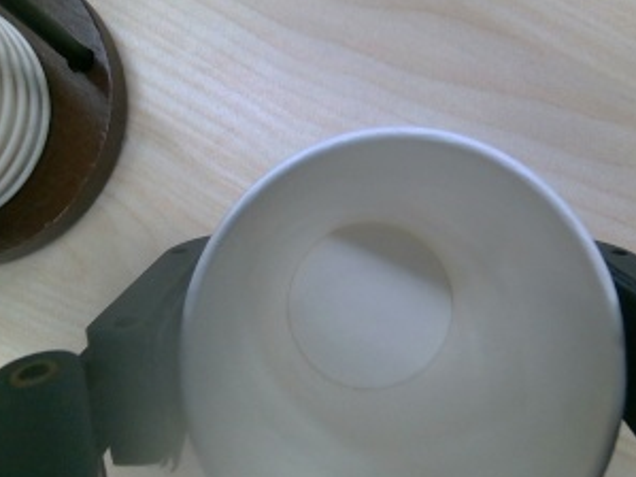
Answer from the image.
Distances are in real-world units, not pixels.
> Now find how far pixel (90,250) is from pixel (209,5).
Close to 3.6in.
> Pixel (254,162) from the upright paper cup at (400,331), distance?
That's roughly 2.8in.
